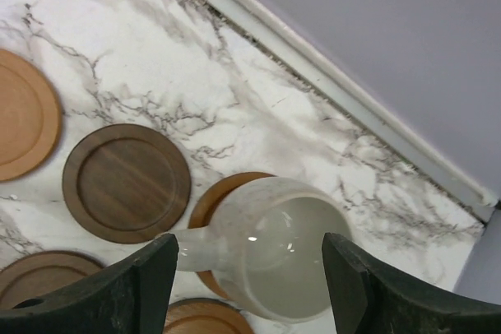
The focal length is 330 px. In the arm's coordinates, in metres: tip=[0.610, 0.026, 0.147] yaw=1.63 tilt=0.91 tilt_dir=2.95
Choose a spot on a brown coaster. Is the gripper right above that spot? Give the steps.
Brown coaster: at (127, 176)
Spot straight below the gripper: (229, 230)
Error right in the image ≈ -0.061 m
Error up in the image ≈ 0.035 m
Image right, in the arm's axes = (cos(yaw), sin(yaw)) = (cos(1.63), sin(1.63)) = (-0.059, 0.998)
Image up, in the arm's axes = (-sin(yaw), cos(yaw)) = (-0.998, -0.059)
Move = error right × image right + error up × image up = -0.061 × (-0.059, 0.998) + 0.035 × (-0.998, -0.059) = (-0.031, -0.063) m
Target = tip + move = (0.610, 0.026) + (-0.031, -0.063) = (0.579, -0.037) m
Distance to move = √((-0.031)² + (-0.063)²) = 0.070 m
Lined up (within 0.02 m)? 0.070 ≥ 0.02, so no
